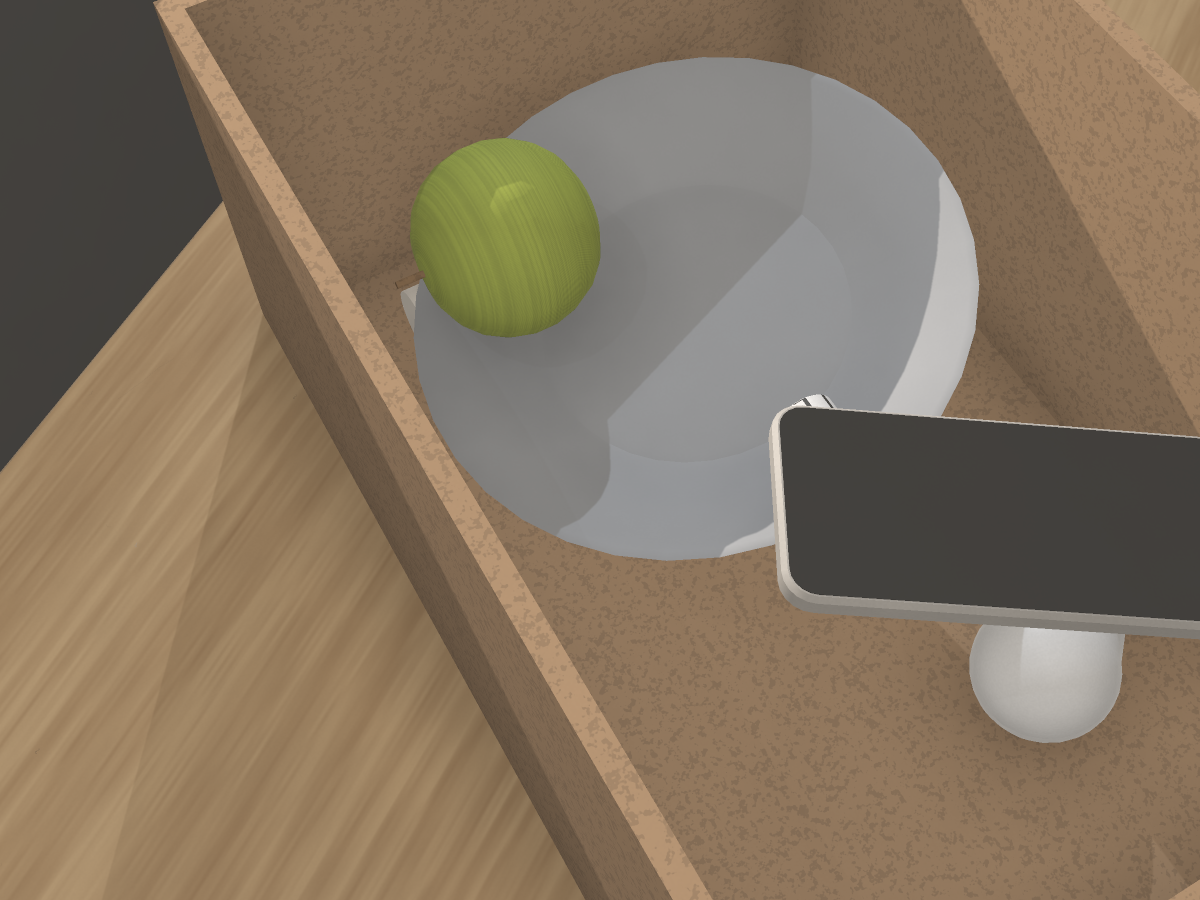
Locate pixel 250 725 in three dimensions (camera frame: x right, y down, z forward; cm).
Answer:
(-12.4, 9.8, 51.8)

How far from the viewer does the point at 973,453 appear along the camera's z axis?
1.422ft

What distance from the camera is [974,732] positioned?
1.682 ft

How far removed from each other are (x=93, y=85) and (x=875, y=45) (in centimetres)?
59.9

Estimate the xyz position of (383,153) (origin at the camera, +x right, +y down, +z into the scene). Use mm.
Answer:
(-83, -113, 556)

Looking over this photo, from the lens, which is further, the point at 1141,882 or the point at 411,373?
the point at 411,373

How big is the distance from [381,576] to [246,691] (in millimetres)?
64

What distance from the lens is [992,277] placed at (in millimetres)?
571

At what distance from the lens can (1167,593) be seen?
411 millimetres

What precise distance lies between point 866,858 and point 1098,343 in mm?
202

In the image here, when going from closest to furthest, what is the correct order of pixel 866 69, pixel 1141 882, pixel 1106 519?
pixel 1106 519 → pixel 1141 882 → pixel 866 69

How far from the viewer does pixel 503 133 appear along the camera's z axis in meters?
0.583

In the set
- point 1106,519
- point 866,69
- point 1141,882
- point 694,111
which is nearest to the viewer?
point 1106,519

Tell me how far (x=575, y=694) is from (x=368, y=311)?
0.975ft

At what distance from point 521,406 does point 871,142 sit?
15.4 centimetres

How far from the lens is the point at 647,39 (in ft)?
1.912

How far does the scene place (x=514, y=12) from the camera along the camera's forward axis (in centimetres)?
53.3

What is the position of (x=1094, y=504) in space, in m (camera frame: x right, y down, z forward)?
(0.145, 0.016, 0.427)

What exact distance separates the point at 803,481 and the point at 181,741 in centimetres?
24.6

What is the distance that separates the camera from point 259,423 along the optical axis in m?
0.580

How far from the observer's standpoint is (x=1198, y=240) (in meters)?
0.456

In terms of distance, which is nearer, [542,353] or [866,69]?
[542,353]

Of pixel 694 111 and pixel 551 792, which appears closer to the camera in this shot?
pixel 551 792
